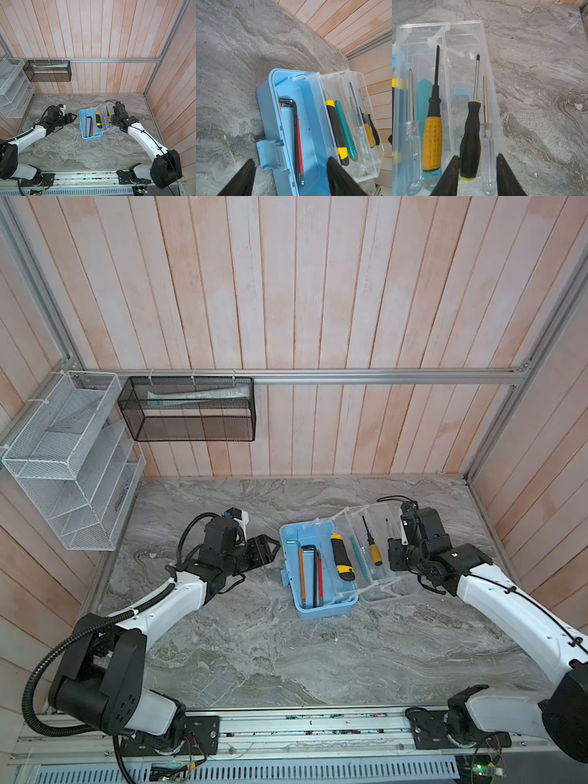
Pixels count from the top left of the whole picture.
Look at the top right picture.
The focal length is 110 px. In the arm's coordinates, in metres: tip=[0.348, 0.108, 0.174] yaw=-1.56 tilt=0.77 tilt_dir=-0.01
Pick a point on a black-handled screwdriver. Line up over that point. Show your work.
Black-handled screwdriver: pixel (470, 138)
Going straight down, the gripper lands at: (473, 155)
Offset right in the picture ≈ -0.004 m
Offset up in the picture ≈ 0.017 m
Picture right, in the arm's axes = (cos(yaw), sin(yaw)) = (cos(-1.56), sin(-1.56)) = (0.011, -1.000)
Picture up, in the arm's axes = (-sin(yaw), cos(yaw)) = (1.000, 0.011)
Move = offset right × picture right + offset up × picture up = -0.004 × (0.011, -1.000) + 0.017 × (1.000, 0.011) = (0.017, 0.004) m
Target = tip + move = (0.348, 0.108) + (0.017, 0.004) = (0.365, 0.112) m
Distance to move = √(0.017² + 0.004²) = 0.017 m
Already lined up (within 0.02 m)? 0.017 < 0.02, so yes
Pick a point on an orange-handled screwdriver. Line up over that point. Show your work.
Orange-handled screwdriver: pixel (432, 143)
Going straight down, the gripper lands at: (473, 155)
Offset right in the picture ≈ -0.046 m
Offset up in the picture ≈ 0.011 m
Picture right, in the arm's axes = (cos(yaw), sin(yaw)) = (cos(-1.56), sin(-1.56)) = (0.011, -1.000)
Picture up, in the arm's axes = (-sin(yaw), cos(yaw)) = (1.000, 0.011)
Move = offset right × picture right + offset up × picture up = -0.046 × (0.011, -1.000) + 0.011 × (1.000, 0.011) = (0.010, 0.046) m
Target = tip + move = (0.348, 0.108) + (0.010, 0.046) = (0.358, 0.154) m
Distance to move = √(0.010² + 0.046²) = 0.047 m
Already lined up (within 0.02 m)? 0.047 ≥ 0.02, so no
